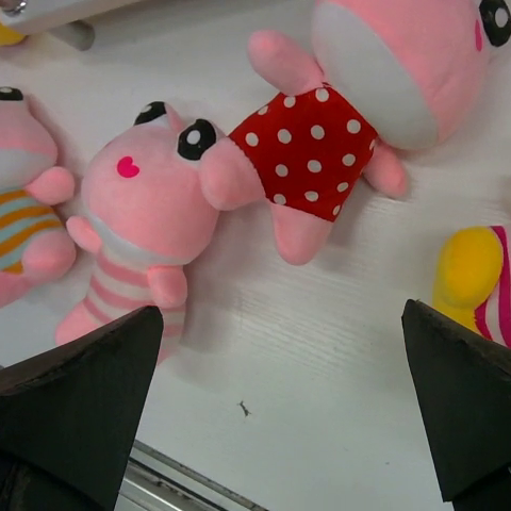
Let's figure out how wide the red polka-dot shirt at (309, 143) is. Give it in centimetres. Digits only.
7.0
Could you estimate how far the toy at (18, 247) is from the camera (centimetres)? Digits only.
34.1
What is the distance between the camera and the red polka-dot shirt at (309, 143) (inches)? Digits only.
9.4
